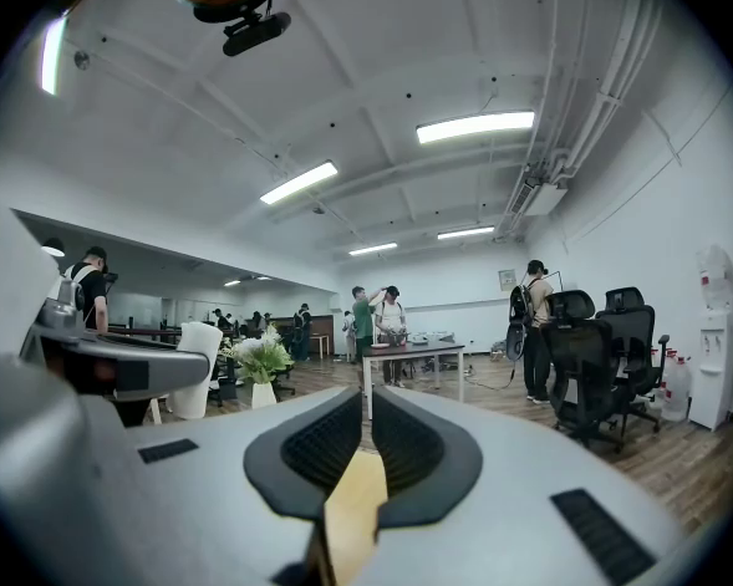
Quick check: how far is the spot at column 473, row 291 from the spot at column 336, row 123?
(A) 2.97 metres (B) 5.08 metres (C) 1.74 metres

B

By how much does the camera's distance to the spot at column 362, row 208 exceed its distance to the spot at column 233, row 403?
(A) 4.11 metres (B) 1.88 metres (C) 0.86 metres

B

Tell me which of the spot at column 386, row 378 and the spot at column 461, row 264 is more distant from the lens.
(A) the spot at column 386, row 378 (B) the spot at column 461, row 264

B

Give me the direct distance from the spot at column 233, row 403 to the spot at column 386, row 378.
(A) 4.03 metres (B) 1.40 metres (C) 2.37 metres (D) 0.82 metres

C

